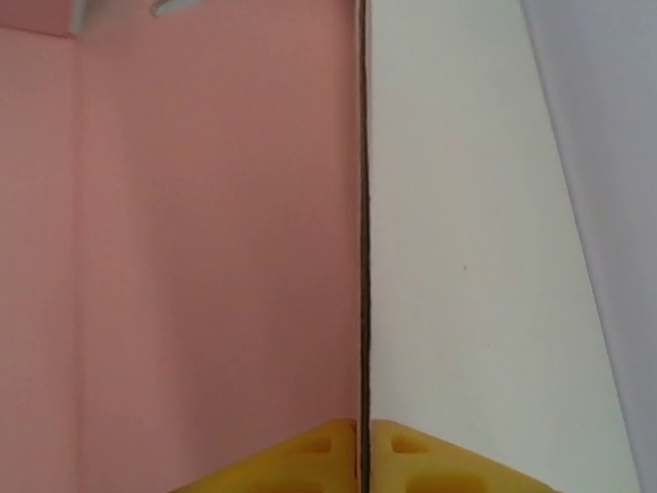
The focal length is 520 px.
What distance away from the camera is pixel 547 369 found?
352 mm

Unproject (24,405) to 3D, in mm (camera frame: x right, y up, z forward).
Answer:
(-69, -36, 121)

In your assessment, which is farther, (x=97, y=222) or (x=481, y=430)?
(x=481, y=430)

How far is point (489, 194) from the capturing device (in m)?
0.35

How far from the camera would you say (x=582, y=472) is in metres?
0.36

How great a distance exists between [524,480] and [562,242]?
0.37 m

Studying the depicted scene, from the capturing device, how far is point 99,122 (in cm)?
14.4

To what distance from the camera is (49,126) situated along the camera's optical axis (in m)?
0.14

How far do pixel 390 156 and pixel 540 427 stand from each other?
0.669 feet

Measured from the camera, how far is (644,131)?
424mm

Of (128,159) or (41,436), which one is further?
(128,159)

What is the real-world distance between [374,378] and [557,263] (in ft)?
0.70

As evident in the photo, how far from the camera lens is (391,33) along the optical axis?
1.021 feet

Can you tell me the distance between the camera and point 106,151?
143 millimetres

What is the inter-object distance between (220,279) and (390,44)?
0.22m

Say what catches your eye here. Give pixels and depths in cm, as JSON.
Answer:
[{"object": "paper box", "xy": [194, 261], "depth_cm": 14.6}]

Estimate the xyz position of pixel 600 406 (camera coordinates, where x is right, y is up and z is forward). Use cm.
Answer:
(21.3, -12.6, 39.2)

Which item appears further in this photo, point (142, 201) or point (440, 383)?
point (440, 383)
